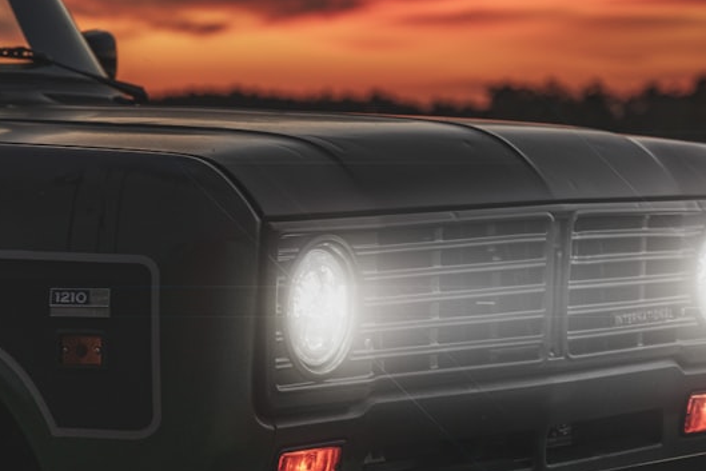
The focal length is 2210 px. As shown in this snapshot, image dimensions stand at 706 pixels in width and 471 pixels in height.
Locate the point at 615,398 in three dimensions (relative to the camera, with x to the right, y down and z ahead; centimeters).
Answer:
(60, 37, 508)

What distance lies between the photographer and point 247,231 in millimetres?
4121

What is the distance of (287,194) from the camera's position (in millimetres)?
4252

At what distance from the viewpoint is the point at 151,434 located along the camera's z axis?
4120mm

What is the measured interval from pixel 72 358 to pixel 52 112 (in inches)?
53.9

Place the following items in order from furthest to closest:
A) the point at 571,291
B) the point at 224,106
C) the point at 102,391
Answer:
the point at 224,106 > the point at 571,291 > the point at 102,391

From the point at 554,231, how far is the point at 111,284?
1212mm

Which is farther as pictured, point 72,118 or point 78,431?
point 72,118

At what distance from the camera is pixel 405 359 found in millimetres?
4539

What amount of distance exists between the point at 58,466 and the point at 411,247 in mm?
872

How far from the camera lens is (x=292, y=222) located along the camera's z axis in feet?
13.9

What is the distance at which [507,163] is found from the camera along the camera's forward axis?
4.92 meters

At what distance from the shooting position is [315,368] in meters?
4.33

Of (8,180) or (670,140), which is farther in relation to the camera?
(670,140)

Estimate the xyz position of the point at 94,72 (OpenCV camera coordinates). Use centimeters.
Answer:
(-75, -47, 641)

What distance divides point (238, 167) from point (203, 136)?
1.13 ft

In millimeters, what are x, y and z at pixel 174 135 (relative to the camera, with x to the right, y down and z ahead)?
(-371, -207, 4570)

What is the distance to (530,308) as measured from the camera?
4.85 meters

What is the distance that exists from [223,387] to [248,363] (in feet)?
0.22

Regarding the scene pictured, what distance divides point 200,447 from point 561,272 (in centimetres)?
115

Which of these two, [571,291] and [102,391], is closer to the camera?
[102,391]

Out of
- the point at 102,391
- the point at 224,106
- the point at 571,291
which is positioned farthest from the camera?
the point at 224,106

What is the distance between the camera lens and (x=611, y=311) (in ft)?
16.7
